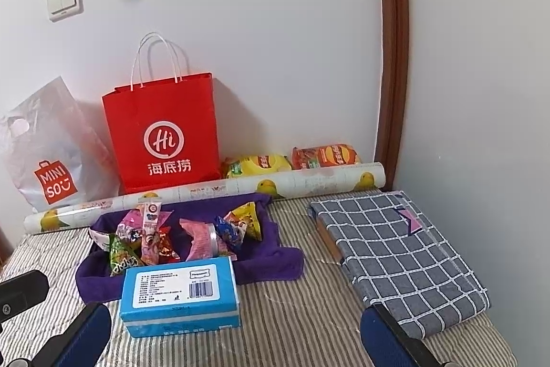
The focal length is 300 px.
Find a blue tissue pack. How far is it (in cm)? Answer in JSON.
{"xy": [183, 297], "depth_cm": 36.4}
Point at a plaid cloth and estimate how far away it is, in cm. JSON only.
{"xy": [401, 265], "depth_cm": 42.3}
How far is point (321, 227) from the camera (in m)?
0.55
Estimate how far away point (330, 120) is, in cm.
72.9
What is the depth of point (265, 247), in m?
0.49
